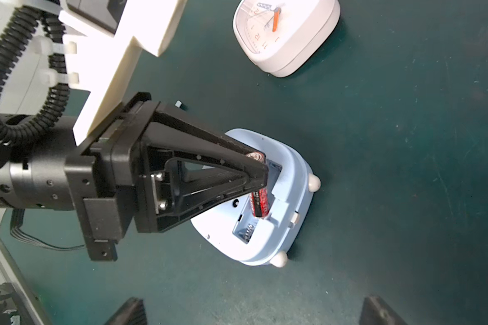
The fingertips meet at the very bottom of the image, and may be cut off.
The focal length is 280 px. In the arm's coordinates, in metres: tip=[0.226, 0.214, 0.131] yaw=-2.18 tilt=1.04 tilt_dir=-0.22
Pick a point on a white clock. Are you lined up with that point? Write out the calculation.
White clock: at (289, 14)
Going straight down, the gripper lands at: (345, 311)
Error right in the image ≈ -0.006 m
Error up in the image ≈ 0.223 m
Image right, in the arm's axes = (cos(yaw), sin(yaw)) = (cos(-2.18), sin(-2.18)) = (-0.572, -0.820)
Image up, in the arm's axes = (-sin(yaw), cos(yaw)) = (0.820, -0.572)
Move = error right · image right + error up · image up = -0.006 · (-0.572, -0.820) + 0.223 · (0.820, -0.572) = (0.186, -0.123) m
Goal = tip + move = (0.226, 0.214) + (0.186, -0.123) = (0.412, 0.091) m
Length of the move = √(0.186² + (-0.123)²) = 0.223 m
Lined up (within 0.02 m)? 0.223 ≥ 0.02, so no
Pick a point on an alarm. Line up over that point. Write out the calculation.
Alarm: at (277, 231)
Going straight down, the gripper lands at: (345, 311)
Error right in the image ≈ -0.031 m
Error up in the image ≈ 0.046 m
Image right, in the arm's axes = (cos(yaw), sin(yaw)) = (cos(-2.18), sin(-2.18)) = (-0.572, -0.820)
Image up, in the arm's axes = (-sin(yaw), cos(yaw)) = (0.820, -0.572)
Move = error right · image right + error up · image up = -0.031 · (-0.572, -0.820) + 0.046 · (0.820, -0.572) = (0.055, -0.001) m
Goal = tip + move = (0.226, 0.214) + (0.055, -0.001) = (0.281, 0.213) m
Length of the move = √(0.055² + (-0.001)²) = 0.055 m
Lined up before the move (within 0.02 m)? 0.055 ≥ 0.02, so no
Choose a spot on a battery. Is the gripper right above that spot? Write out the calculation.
Battery: at (260, 201)
Going straight down, the gripper lands at: (345, 311)
Error right in the image ≈ -0.039 m
Error up in the image ≈ 0.066 m
Image right, in the arm's axes = (cos(yaw), sin(yaw)) = (cos(-2.18), sin(-2.18)) = (-0.572, -0.820)
Image up, in the arm's axes = (-sin(yaw), cos(yaw)) = (0.820, -0.572)
Move = error right · image right + error up · image up = -0.039 · (-0.572, -0.820) + 0.066 · (0.820, -0.572) = (0.076, -0.006) m
Goal = tip + move = (0.226, 0.214) + (0.076, -0.006) = (0.302, 0.208) m
Length of the move = √(0.076² + (-0.006)²) = 0.076 m
Lined up (within 0.02 m)? 0.076 ≥ 0.02, so no
